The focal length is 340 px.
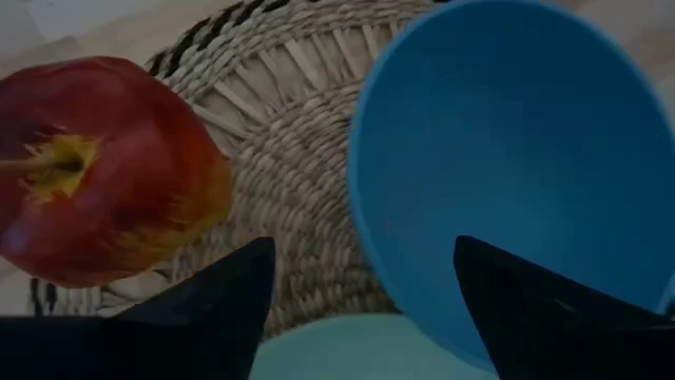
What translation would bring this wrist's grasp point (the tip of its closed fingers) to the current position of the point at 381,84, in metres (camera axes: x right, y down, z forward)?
(0.007, -0.063, 0.028)

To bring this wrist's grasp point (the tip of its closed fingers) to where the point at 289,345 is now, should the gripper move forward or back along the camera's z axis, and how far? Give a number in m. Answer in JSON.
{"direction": "forward", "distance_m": 0.043}

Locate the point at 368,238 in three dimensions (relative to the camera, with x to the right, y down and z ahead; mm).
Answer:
(10, 16, 121)

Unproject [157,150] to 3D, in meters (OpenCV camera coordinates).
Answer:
(-0.055, -0.013, 0.102)

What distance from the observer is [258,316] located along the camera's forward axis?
9.0cm

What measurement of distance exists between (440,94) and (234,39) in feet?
0.377

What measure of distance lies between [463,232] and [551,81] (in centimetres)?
8.7

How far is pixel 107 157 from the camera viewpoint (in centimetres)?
9.6

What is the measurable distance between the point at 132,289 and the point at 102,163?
9.8 centimetres

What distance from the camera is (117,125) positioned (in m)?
0.098

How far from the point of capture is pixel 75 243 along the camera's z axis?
0.318 ft

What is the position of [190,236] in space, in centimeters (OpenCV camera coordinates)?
(-5.3, 1.6, 12.1)

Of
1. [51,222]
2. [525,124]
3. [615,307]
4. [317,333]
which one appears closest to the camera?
[615,307]

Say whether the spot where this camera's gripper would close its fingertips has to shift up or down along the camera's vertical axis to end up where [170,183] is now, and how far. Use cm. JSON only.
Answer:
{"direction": "up", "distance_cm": 2.2}

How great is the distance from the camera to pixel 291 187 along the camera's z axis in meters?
0.189

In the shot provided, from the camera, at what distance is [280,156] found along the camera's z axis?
7.42 inches

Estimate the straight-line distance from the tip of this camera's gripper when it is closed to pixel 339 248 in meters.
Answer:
0.084

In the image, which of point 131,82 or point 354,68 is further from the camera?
point 354,68

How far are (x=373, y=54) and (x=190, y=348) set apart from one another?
191 mm

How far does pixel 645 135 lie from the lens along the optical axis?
156 millimetres

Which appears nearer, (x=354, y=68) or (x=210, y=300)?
(x=210, y=300)

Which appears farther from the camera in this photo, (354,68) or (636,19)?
(636,19)

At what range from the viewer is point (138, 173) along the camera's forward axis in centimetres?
9.8

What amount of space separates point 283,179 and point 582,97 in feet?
0.516

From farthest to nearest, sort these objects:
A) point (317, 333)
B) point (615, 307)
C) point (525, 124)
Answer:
point (525, 124) → point (317, 333) → point (615, 307)

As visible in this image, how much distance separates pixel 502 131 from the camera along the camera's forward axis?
0.613 feet

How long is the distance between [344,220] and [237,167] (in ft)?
0.214
